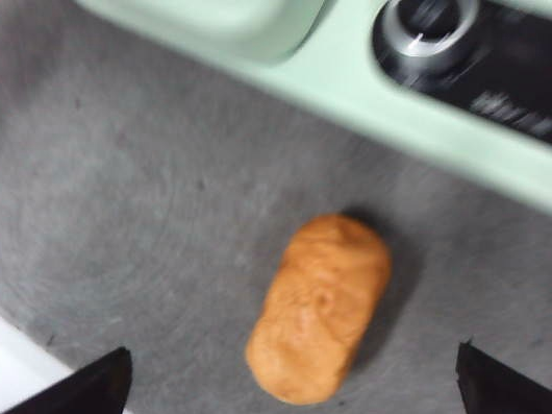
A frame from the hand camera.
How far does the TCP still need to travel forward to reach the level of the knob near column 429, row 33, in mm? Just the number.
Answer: 92
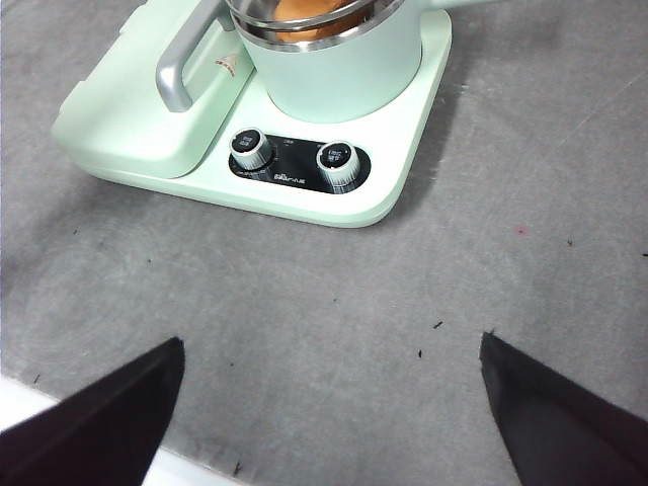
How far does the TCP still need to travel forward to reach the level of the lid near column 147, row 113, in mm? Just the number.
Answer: 334
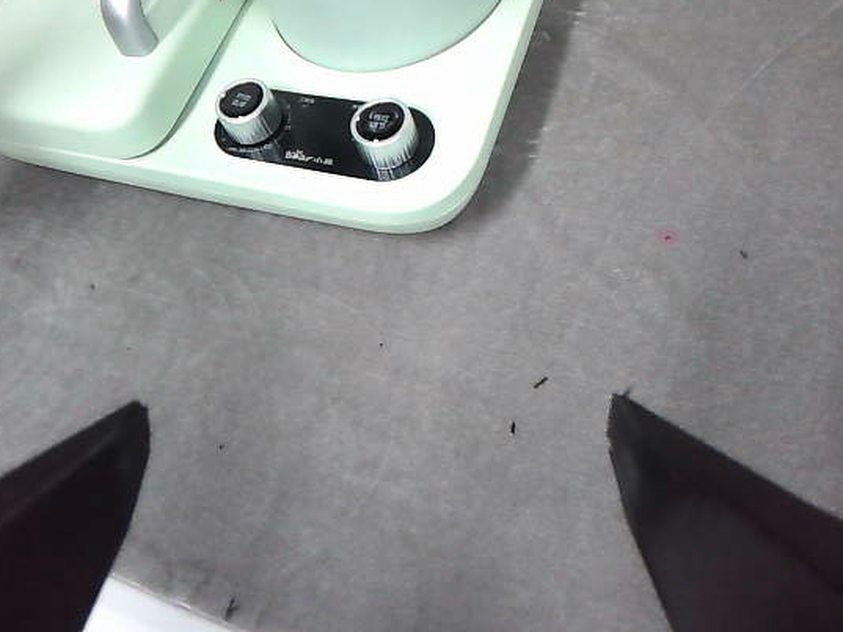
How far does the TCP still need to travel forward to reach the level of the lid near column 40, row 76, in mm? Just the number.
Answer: 333
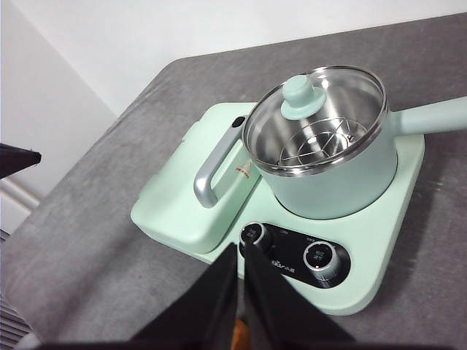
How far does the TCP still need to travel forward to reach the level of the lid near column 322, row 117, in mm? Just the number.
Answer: 250
